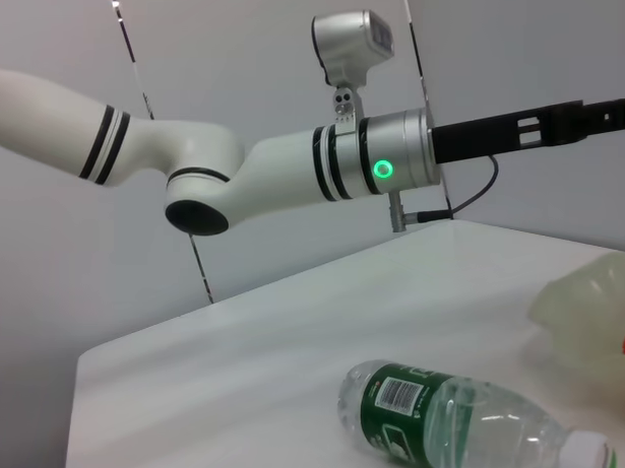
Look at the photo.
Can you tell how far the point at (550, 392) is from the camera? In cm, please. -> 45.8 cm
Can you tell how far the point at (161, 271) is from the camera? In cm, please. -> 91.4 cm
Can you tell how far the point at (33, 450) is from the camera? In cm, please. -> 89.9 cm
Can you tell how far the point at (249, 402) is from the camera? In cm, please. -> 57.5 cm
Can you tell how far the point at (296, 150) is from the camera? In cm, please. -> 45.2 cm
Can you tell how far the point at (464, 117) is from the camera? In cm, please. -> 90.9 cm
